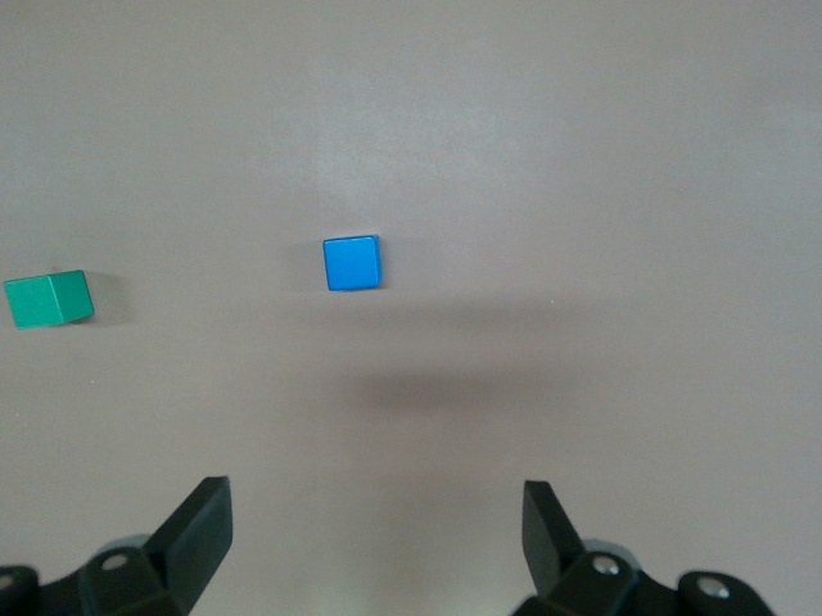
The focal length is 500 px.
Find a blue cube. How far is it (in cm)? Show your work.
Pixel: (352, 257)
Endpoints: (325, 266), (380, 261)
Span in the image = √((380 - 325)² + (266 - 261)²) = 55 px
Physical span ≈ 5.4 cm
Distance = focal length × physical span / span in the image = 500 × 5.4 / 55 = 49.1 cm
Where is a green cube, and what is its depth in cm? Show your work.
Pixel: (53, 298)
Endpoints: (45, 275), (53, 324)
Span in the image = √((53 - 45)² + (324 - 275)²) = 50 px
Physical span ≈ 5.0 cm
Distance = focal length × physical span / span in the image = 500 × 5.0 / 50 = 50.0 cm
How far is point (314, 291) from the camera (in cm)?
53.2
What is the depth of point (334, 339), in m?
0.541
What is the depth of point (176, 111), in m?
0.500
